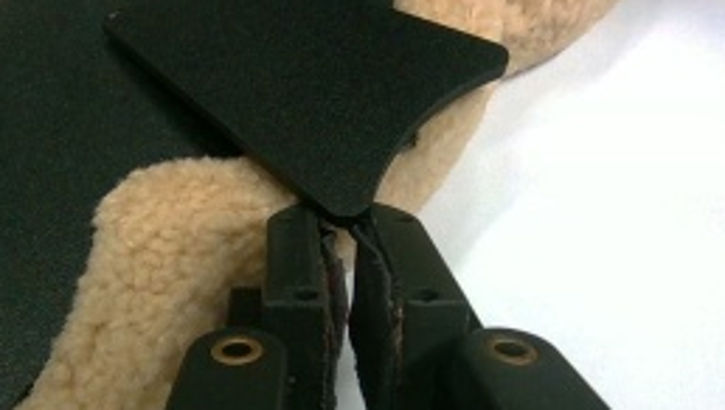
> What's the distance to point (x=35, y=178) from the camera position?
0.102 m
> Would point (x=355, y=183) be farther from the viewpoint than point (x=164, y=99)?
No
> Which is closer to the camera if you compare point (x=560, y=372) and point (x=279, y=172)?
Point (x=560, y=372)
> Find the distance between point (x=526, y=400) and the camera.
0.064 m
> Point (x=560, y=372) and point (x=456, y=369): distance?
0.011 m
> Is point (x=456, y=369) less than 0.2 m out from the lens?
Yes
